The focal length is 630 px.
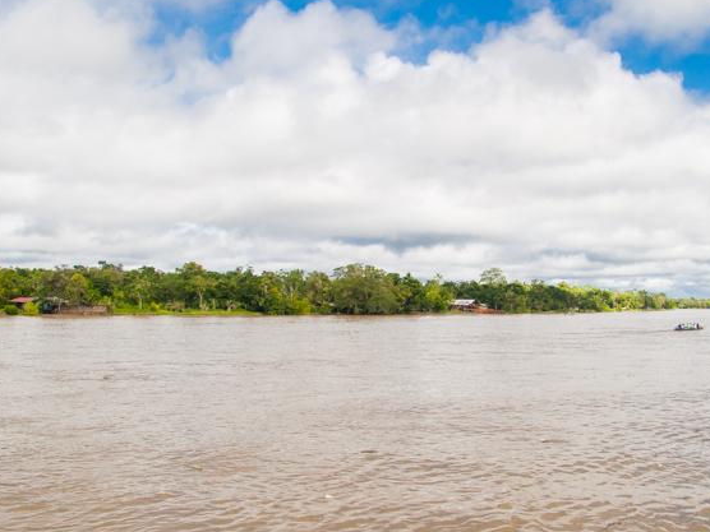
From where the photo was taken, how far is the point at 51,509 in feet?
42.4

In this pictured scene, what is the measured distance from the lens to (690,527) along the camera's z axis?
11.3 m

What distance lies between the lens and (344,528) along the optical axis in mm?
11623

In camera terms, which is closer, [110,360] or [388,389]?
[388,389]

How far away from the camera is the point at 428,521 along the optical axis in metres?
11.9

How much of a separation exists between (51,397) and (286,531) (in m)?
21.3

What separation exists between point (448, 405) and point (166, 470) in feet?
46.0

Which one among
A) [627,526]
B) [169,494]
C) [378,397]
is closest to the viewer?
[627,526]

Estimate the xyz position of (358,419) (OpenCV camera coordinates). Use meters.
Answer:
(0.16, 5.77, 23.49)

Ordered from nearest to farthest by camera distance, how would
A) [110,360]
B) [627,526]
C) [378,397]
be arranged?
[627,526]
[378,397]
[110,360]

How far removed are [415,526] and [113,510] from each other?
19.8ft

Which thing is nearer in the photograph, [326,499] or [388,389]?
[326,499]

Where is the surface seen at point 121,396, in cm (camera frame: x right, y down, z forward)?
(-1050, 599, 2946)

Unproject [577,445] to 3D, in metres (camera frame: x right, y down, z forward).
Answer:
(6.70, 5.44, 18.38)

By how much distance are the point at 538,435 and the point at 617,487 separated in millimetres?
6103

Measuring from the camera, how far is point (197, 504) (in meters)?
13.2

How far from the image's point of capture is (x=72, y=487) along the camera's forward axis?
1445cm

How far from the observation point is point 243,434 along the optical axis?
20.7m

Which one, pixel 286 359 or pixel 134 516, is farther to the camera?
pixel 286 359

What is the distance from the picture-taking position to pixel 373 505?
510 inches

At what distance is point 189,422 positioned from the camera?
22.7 metres

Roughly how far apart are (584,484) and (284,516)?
696 centimetres

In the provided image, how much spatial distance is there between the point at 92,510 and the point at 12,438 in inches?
354
